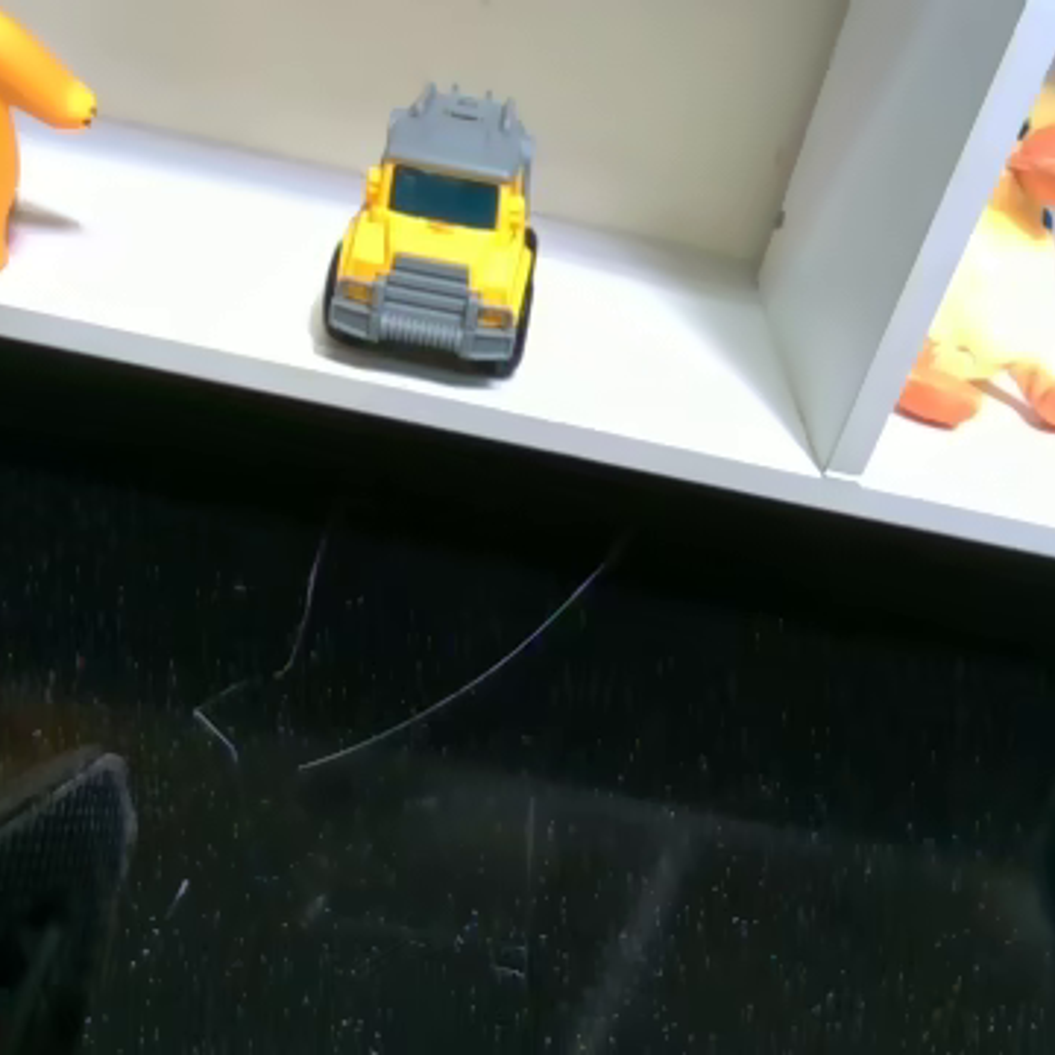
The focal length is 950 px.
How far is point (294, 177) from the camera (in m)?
0.430
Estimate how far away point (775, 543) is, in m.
0.430
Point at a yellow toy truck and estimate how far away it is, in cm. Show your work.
Pixel: (435, 259)
Opposite edges: (418, 347), (474, 98)
Size in the image = sqrt((474 - 418)^2 + (347 - 98)^2) = 255 px
Real size: about 7.9 cm
Depth = focal length * real size / size in the image = 950 * 7.9 / 255 = 29.4 cm
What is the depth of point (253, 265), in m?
0.343
